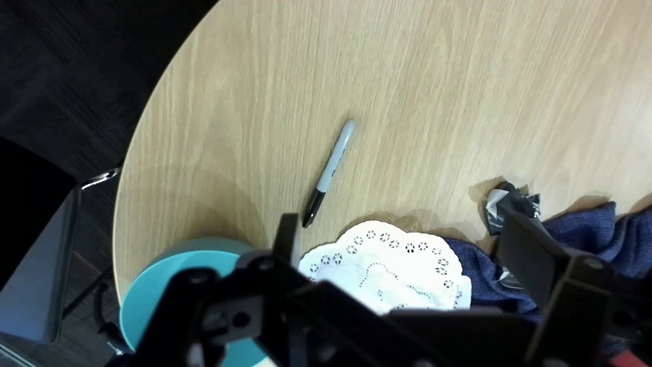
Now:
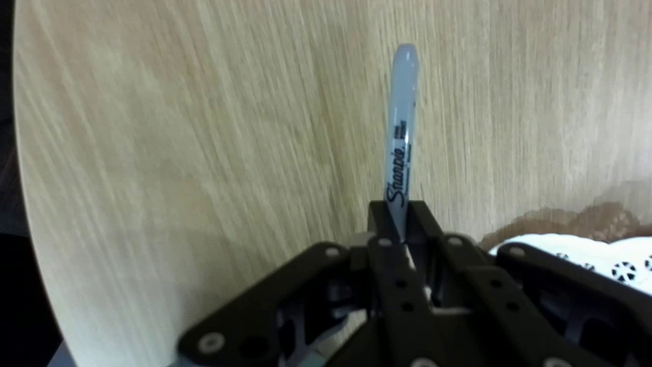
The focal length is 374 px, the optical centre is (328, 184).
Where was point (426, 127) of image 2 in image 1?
[347, 160]
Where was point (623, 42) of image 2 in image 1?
[431, 151]
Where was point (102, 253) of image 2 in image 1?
[164, 173]
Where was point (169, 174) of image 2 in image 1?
[221, 144]
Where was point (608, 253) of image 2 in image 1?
[405, 237]
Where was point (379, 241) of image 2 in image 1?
on the gripper
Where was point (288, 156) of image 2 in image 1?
[282, 153]
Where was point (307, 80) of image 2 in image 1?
[303, 123]
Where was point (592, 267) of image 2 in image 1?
[397, 243]
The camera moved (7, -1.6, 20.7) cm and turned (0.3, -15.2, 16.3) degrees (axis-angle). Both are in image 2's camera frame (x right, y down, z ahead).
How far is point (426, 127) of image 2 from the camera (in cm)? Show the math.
Match in image 1: (347, 160)
Lens distortion: small
With the camera's turn undone = (347, 160) rotated by (-0.3, 15.2, -16.3) degrees = (441, 142)
Disparity in x = 441 − 426 = 15 px
Pixels from centre = 441 − 328 = 113 px
Depth = (focal length × move right − pixels from centre × move ahead) ÷ disparity = (374 × 7 − 113 × 20.7) ÷ 15 = (2618 − 2339.1) ÷ 15 = 278.9 ÷ 15 = 18.6 cm
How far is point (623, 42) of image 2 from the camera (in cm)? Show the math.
Match in image 1: (431, 151)
Lens distortion: small
With the camera's turn undone = (431, 151) rotated by (-0.3, 15.2, -16.3) degrees = (532, 103)
Disparity in x = 532 − 623 = -91 px
Pixels from centre = 532 − 328 = 204 px
Depth = (focal length × move right − pixels from centre × move ahead) ÷ disparity = (374 × 7 − 204 × 20.7) ÷ (-91) = (2618 − 4222.8) ÷ (-91) = -1604.8 ÷ (-91) = 17.6 cm
